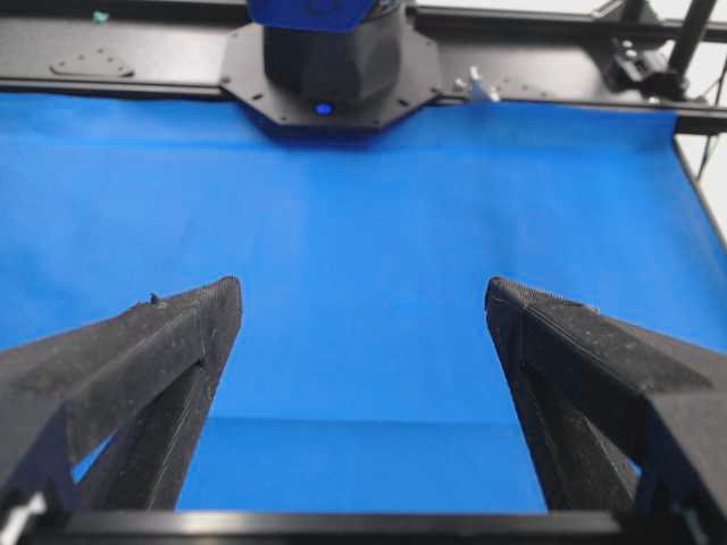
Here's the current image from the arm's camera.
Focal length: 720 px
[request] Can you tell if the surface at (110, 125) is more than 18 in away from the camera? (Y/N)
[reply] Y
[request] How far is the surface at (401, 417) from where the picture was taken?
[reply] 44.4 cm
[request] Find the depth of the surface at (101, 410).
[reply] 9.8 cm
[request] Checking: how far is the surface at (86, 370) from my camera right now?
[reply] 10.1 cm
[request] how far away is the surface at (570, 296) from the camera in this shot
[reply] 51.8 cm
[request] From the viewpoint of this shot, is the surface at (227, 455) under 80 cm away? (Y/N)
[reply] Y
